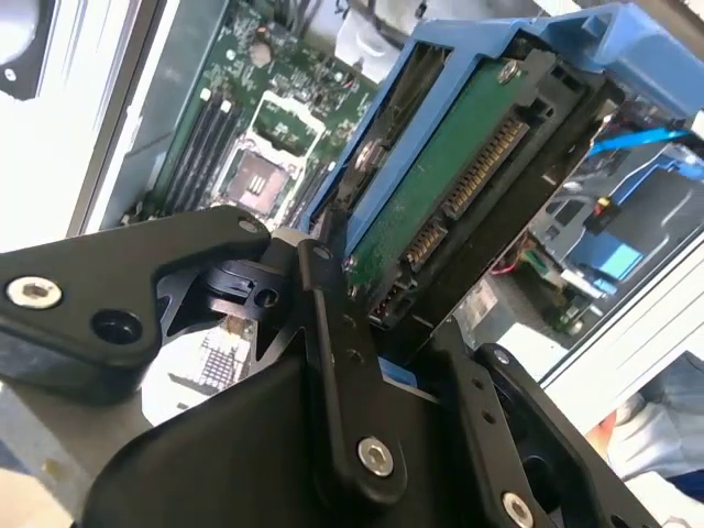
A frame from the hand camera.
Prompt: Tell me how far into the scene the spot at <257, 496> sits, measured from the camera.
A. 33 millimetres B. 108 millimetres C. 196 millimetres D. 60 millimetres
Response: D

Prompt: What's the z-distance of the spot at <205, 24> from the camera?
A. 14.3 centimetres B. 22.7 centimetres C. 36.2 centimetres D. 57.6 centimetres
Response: C

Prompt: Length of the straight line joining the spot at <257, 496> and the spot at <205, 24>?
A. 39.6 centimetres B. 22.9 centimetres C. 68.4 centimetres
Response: A

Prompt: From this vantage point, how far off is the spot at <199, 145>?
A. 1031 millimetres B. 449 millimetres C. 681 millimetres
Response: B

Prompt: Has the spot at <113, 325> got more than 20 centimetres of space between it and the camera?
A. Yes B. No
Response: B

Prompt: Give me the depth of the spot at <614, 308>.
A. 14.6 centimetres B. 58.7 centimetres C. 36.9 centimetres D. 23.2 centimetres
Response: C

